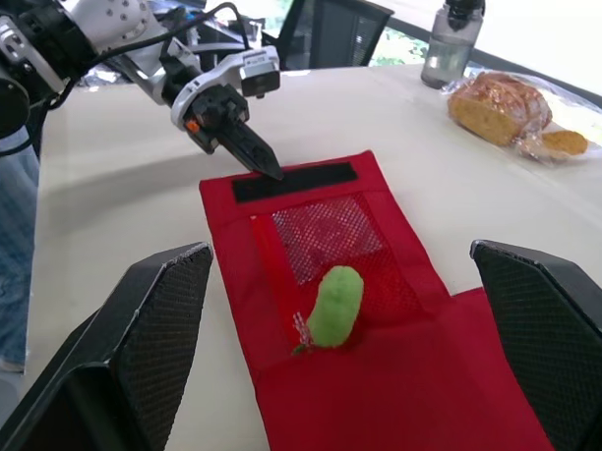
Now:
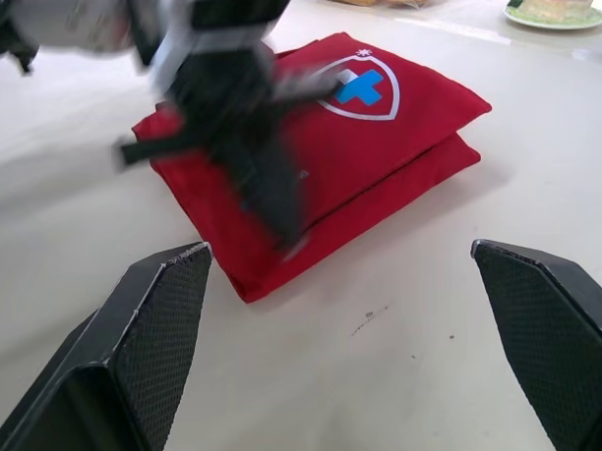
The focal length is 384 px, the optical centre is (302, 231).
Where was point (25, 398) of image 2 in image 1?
on the gripper
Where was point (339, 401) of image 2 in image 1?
out of view
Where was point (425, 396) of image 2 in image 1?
out of view
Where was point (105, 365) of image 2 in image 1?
on the gripper
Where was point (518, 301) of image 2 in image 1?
on the gripper
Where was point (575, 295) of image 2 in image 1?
on the gripper
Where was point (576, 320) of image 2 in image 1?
on the gripper
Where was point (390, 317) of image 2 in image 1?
out of view
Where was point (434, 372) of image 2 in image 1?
out of view
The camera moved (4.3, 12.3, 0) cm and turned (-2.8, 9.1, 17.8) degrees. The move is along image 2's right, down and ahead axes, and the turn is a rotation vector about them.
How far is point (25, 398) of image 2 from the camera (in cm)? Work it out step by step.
Same point in image 1: it moves with the camera, so can't triangulate
Depth by eye ~ 5.4 cm
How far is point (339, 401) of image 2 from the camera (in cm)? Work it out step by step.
Same point in image 1: out of view, so can't triangulate
Depth by eye ~ 15.3 cm
